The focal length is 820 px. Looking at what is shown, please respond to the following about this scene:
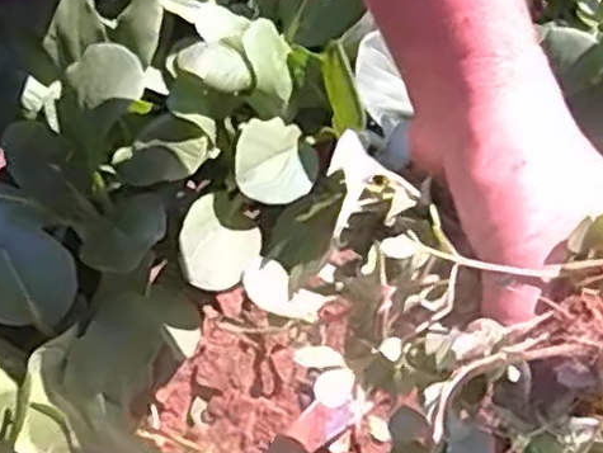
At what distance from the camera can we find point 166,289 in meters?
0.445

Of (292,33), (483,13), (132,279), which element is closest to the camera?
(483,13)

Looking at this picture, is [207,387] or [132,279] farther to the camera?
[207,387]

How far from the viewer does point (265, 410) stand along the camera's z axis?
506 millimetres

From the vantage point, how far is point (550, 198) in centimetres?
26.3

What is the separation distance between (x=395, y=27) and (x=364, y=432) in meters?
0.266

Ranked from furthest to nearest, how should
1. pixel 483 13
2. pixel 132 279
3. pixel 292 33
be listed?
pixel 292 33
pixel 132 279
pixel 483 13

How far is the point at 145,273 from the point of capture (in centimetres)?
44.6

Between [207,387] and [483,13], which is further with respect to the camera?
[207,387]

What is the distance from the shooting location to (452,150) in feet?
0.928

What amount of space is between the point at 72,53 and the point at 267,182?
0.130 m

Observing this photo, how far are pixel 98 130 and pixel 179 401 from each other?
0.175 meters

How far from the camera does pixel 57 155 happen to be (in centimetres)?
48.3

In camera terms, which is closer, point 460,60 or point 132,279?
point 460,60

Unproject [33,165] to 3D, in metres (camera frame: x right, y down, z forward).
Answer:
(-0.154, -0.035, 0.486)

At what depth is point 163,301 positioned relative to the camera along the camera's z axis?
0.446 m

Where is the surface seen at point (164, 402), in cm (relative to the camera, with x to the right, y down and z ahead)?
(-8.5, 11.0, 52.0)

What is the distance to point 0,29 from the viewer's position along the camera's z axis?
18.60 inches

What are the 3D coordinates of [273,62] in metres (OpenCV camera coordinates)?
(-0.015, -0.091, 0.458)

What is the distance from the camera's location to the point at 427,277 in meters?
0.283

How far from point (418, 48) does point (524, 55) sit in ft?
0.131

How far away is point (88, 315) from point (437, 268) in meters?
0.236
